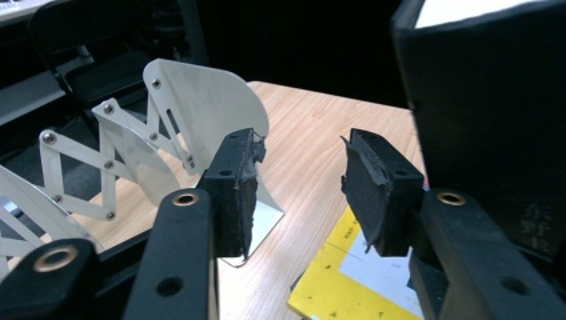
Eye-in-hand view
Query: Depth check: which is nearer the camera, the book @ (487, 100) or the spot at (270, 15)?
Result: The book @ (487, 100)
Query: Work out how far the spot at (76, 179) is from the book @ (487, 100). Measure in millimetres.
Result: About 1814 mm
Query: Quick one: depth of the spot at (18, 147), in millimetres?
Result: About 1642 mm
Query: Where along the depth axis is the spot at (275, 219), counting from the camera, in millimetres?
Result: About 338 mm
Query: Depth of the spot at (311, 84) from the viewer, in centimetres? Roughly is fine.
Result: About 134 cm
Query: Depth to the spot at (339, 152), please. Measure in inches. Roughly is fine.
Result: About 16 in
